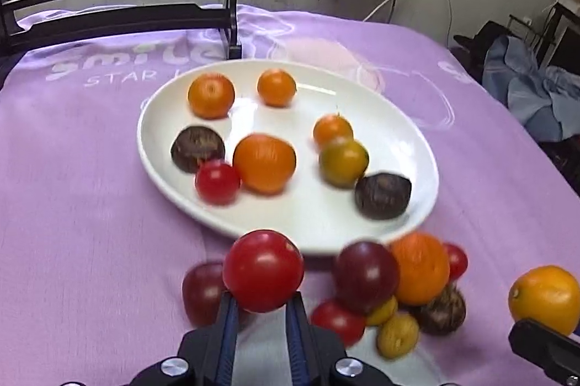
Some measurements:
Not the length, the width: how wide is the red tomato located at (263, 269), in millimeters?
Just about 27 millimeters.

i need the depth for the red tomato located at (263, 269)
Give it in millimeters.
Roughly 109 millimeters from the viewpoint.

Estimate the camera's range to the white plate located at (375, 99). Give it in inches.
The depth is 13.0 inches.

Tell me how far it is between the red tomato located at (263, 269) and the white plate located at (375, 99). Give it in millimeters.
I'd say 292 millimeters.

